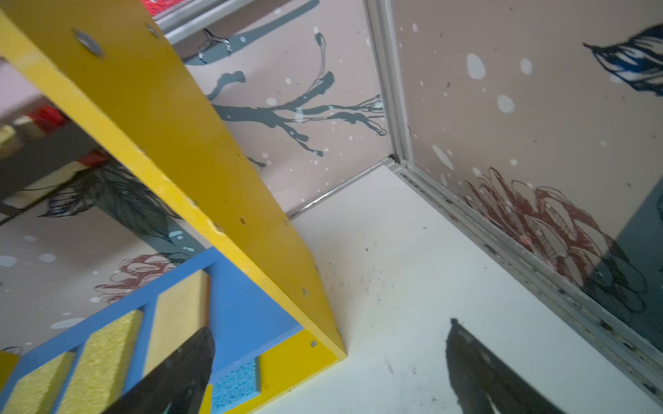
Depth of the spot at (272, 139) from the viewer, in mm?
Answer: 530 millimetres
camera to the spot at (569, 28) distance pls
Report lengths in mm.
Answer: 209 millimetres
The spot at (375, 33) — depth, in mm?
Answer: 460 millimetres
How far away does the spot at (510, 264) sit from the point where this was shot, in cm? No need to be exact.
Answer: 37 centimetres
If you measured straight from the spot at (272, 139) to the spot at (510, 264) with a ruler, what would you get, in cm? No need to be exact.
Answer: 50 centimetres
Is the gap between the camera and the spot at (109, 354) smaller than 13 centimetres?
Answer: no
